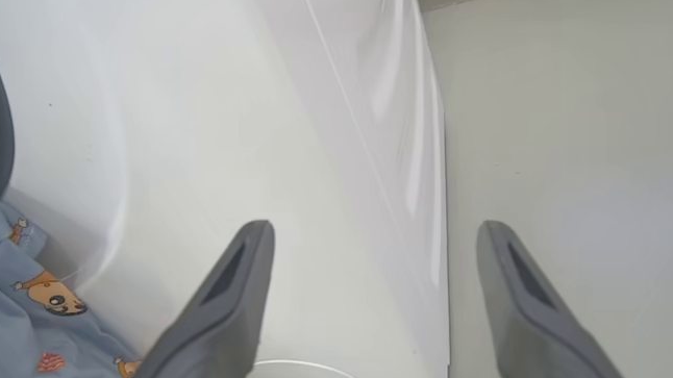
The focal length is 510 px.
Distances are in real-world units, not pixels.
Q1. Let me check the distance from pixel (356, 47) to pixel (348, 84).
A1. 35 mm

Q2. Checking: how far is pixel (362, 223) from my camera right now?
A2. 234 mm

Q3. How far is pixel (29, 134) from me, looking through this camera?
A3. 246 mm

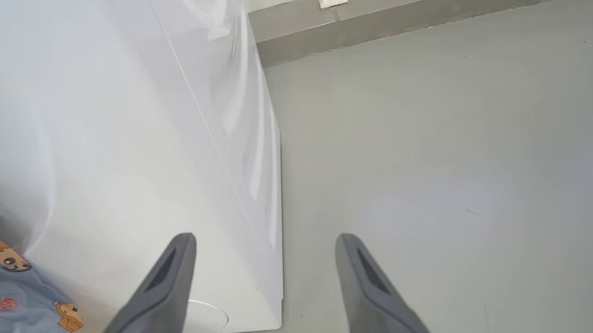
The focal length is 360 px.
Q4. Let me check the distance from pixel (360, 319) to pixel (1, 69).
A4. 217 mm

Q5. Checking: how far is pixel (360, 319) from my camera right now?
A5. 84 mm

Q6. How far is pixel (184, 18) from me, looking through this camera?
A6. 234 mm

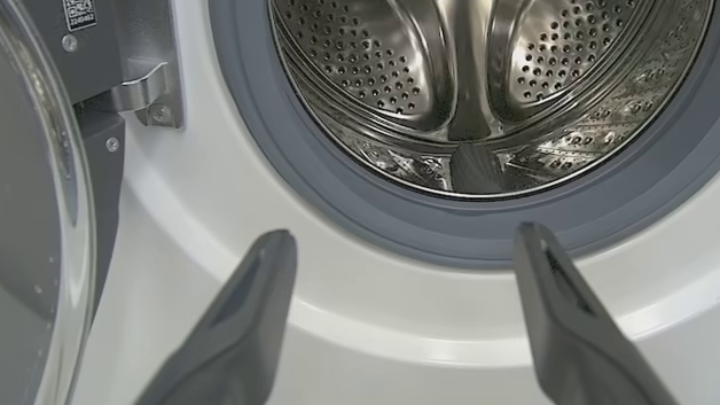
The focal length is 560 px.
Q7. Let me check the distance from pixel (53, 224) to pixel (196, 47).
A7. 165 mm

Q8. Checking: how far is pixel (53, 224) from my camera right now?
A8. 172 mm

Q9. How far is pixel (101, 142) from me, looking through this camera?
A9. 280 mm

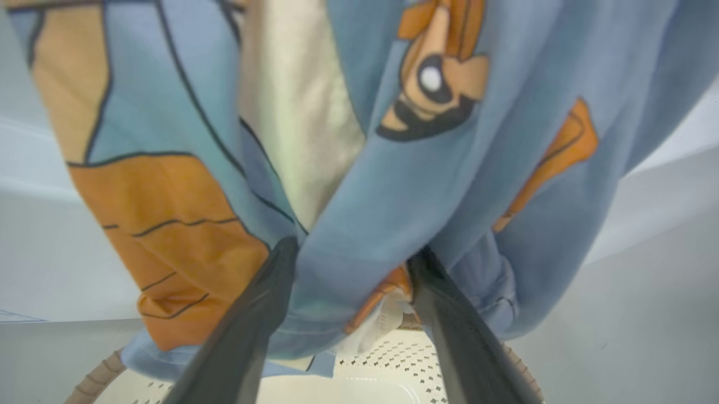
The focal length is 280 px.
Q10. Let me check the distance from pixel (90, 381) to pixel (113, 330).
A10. 150 mm

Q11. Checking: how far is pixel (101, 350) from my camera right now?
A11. 249 mm

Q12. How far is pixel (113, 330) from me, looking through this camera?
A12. 260 mm

